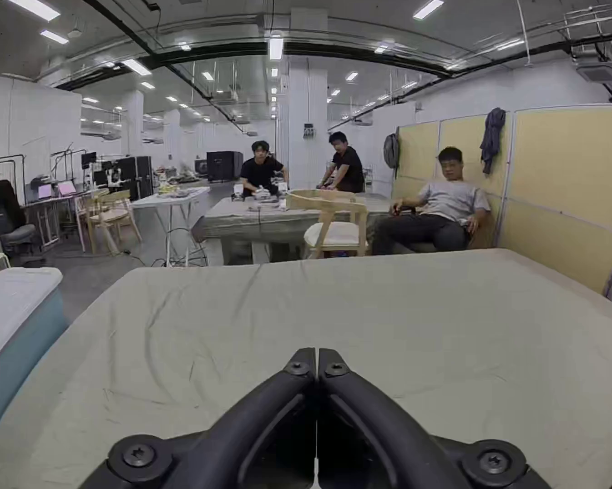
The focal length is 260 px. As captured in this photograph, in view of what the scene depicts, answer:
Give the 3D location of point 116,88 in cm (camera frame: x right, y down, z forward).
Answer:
(-533.8, -424.6, 505.5)

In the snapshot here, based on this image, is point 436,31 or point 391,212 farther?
point 436,31

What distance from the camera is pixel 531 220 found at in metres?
1.281

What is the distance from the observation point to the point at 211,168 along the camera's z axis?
7.393m

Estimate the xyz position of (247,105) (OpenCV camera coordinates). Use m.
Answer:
(-1.797, -4.156, 6.940)

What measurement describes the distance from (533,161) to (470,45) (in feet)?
24.924

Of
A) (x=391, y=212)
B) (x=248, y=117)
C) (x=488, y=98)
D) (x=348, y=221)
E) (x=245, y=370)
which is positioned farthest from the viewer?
(x=248, y=117)

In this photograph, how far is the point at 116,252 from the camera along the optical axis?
99.82 inches

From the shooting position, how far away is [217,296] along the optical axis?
82.9 centimetres

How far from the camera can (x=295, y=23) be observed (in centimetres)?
500.4

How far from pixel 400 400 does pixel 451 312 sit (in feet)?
1.272

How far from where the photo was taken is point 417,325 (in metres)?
0.662

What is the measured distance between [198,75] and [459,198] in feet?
26.058

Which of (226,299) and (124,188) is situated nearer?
(226,299)

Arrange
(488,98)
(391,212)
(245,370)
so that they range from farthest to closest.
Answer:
(488,98), (391,212), (245,370)

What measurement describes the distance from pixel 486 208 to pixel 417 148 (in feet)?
4.656

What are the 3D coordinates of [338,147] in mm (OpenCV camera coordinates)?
(399, -1225, 3091)

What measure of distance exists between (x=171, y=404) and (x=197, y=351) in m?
0.170

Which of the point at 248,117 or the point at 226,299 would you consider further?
the point at 248,117

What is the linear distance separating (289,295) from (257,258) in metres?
1.390

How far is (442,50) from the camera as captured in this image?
5.392 metres

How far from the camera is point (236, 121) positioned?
23.193 feet

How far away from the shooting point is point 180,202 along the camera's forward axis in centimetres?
147.9
